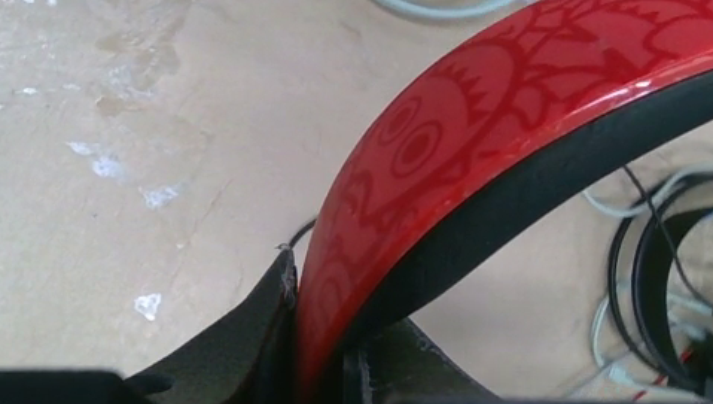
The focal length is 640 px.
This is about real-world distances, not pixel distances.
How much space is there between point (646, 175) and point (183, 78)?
38.0 cm

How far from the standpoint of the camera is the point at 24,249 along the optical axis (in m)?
0.38

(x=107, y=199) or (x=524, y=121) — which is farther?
(x=107, y=199)

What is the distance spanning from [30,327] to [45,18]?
0.599 feet

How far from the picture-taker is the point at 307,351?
10.0cm

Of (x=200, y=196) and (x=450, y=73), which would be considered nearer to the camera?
(x=450, y=73)

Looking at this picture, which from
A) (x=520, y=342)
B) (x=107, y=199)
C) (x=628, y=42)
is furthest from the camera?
(x=520, y=342)

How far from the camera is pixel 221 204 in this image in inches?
16.34

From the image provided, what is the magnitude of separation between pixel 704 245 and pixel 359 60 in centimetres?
36.3

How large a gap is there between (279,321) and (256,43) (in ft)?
1.07

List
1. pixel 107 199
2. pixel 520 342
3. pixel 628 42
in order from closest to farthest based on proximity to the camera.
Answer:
1. pixel 628 42
2. pixel 107 199
3. pixel 520 342

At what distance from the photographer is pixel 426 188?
0.278ft

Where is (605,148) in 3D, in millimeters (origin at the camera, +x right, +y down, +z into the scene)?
(32, -7, 82)

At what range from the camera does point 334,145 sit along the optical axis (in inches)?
17.06

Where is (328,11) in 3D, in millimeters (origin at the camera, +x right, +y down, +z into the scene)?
(-19, -126, 416)

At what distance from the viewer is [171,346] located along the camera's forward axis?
42.2cm

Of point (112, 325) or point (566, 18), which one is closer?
point (566, 18)

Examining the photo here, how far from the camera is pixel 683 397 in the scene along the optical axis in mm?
575

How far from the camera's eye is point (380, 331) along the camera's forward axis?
0.10 metres

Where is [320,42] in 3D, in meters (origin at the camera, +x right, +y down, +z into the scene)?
(-0.024, -0.105, 0.417)

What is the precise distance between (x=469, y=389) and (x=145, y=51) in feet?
1.16

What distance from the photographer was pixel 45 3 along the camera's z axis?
36.0 cm

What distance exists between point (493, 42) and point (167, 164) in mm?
335
